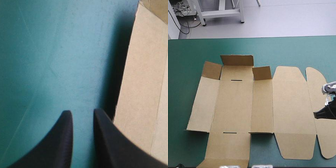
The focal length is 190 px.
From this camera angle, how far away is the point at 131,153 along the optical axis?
2.85 inches

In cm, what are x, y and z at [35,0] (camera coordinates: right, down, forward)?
(-6.4, -11.2, 24.6)

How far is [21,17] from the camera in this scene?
9.45 inches

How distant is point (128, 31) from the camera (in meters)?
0.300

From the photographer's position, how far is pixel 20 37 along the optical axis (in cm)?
24.0

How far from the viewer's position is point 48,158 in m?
0.069

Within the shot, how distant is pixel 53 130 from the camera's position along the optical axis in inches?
3.61

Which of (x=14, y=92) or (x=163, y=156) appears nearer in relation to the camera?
(x=14, y=92)

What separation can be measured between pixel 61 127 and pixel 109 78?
20.3 cm

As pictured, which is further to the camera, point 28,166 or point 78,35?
point 78,35

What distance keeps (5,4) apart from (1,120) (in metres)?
0.144

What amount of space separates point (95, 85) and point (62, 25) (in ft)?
0.320

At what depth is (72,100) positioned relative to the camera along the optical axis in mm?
265

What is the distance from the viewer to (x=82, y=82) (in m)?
0.270

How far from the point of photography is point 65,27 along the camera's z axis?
0.854ft

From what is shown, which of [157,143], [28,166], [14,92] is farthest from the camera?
[157,143]

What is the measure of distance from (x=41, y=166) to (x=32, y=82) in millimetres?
192

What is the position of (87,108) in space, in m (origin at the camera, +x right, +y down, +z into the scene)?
(0.005, 0.035, 0.273)

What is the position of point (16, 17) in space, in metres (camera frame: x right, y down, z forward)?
(-0.087, -0.086, 0.238)

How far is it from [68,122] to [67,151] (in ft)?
0.053

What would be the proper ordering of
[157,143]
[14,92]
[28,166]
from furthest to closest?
1. [157,143]
2. [14,92]
3. [28,166]

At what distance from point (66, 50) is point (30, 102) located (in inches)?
3.39

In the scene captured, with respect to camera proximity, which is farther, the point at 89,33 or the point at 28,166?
the point at 89,33
